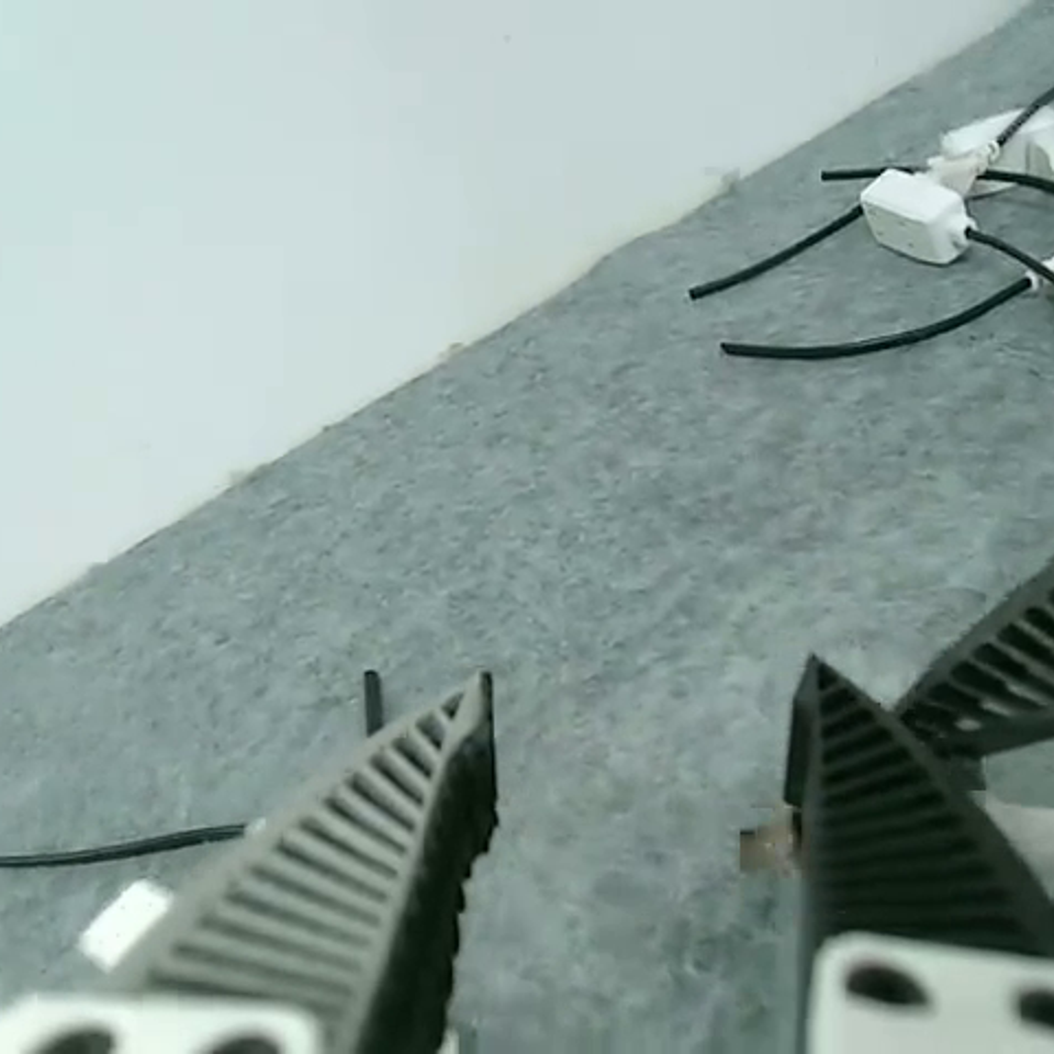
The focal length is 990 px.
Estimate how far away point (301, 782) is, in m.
0.305
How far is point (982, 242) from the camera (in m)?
0.410
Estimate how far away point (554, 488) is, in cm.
37.7
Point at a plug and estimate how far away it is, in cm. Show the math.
Pixel: (918, 218)
Edge pixels: (900, 253), (930, 177)
Span in pixels = √((930 - 900)² + (253 - 177)²) = 82 px
True span ≈ 3.3 cm
Distance from the camera = focal length · true span / span in pixels = 990 · 3.3 / 82 = 39.8 cm
